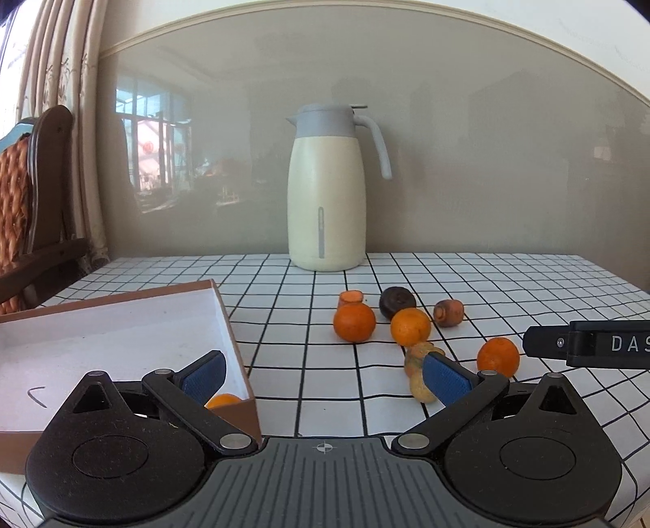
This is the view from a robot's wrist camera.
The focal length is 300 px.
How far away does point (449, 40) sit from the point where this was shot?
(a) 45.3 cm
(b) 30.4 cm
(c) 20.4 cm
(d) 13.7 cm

(a) 45.3 cm

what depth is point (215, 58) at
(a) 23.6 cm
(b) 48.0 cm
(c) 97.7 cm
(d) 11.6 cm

(b) 48.0 cm

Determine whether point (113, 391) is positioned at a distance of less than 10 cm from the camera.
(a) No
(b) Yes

(b) Yes

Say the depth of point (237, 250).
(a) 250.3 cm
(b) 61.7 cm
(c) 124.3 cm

(b) 61.7 cm

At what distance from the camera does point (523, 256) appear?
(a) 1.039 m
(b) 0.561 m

(b) 0.561 m

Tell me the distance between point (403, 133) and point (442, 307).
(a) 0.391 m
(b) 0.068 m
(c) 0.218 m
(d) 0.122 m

(a) 0.391 m

